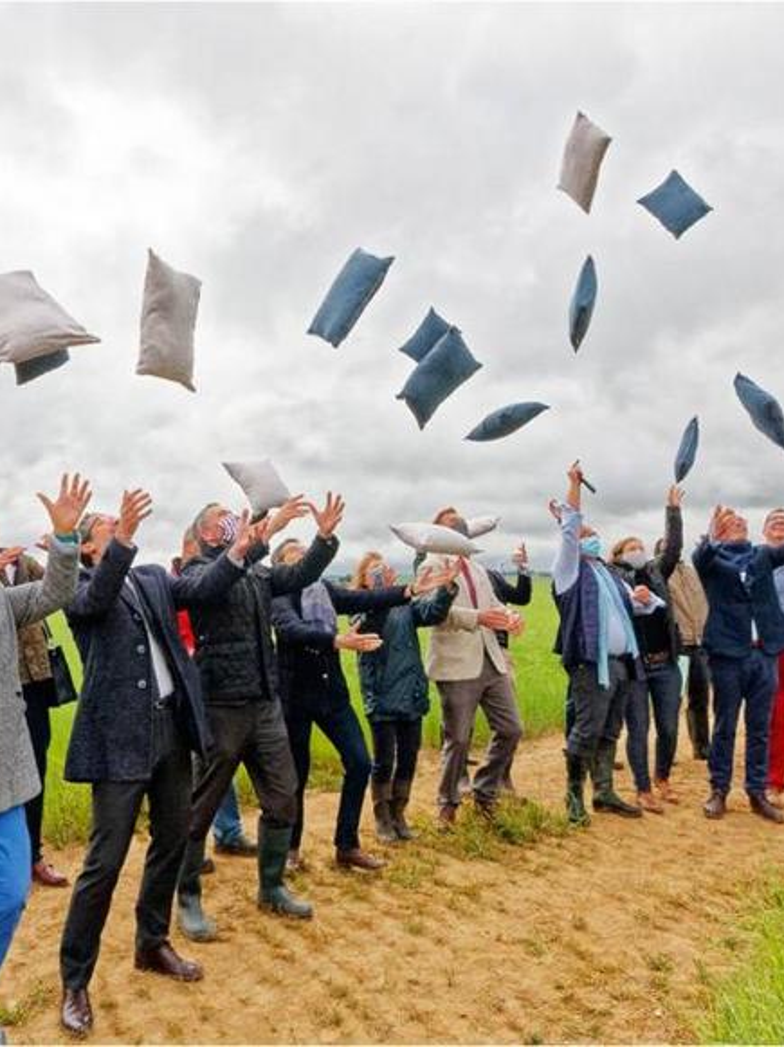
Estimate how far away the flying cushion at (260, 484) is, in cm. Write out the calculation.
Endpoints: (228, 461), (262, 515)
Physical size: about 33.2 cm
Size in the image = sqrt((262 - 228)^2 + (515 - 461)^2) = 64 px
Focal length: about 970 px
Depth = focal length * physical size / size in the image = 970 * 33.2 / 64 = 503.2 cm
